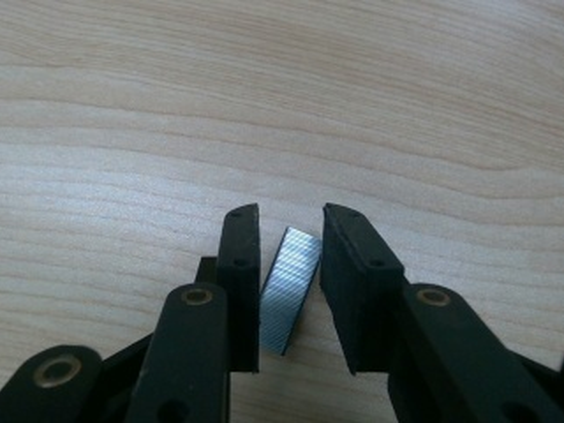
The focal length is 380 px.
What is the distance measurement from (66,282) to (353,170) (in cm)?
9.9

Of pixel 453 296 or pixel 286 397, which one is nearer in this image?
pixel 453 296

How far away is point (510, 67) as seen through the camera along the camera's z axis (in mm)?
140

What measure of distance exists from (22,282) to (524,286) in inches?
6.16

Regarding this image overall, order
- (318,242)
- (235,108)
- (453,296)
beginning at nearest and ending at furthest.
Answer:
(453,296)
(318,242)
(235,108)

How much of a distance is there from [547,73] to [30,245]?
185 millimetres

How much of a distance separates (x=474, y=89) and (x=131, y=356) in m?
0.14

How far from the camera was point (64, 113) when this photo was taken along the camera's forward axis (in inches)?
5.06

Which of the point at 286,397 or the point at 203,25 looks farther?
the point at 203,25

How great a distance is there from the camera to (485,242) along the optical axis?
125 millimetres

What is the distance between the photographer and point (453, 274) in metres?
0.12

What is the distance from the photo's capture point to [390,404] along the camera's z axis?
11.2cm

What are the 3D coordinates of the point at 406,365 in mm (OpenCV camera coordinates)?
(22, 27, 69)

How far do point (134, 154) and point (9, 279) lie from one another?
0.06 meters

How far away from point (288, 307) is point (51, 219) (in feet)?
0.27

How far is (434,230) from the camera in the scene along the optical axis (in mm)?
125

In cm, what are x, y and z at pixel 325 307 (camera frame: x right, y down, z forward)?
(1.3, 2.9, 11.8)

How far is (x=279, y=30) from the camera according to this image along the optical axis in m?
0.14

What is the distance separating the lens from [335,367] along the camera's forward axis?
0.373ft

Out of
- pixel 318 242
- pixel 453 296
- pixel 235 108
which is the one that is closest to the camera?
pixel 453 296

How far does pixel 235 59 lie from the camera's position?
0.14m

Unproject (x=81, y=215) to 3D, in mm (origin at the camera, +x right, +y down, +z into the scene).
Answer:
(-65, 1, 121)
